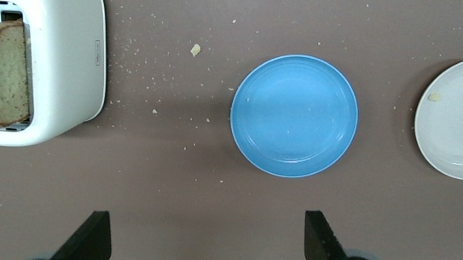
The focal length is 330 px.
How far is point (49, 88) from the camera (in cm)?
38.4
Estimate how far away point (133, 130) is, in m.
0.552
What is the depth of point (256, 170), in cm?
55.9
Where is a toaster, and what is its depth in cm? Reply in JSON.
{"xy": [57, 2], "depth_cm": 38.1}
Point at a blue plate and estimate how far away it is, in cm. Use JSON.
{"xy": [293, 111], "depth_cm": 53.2}
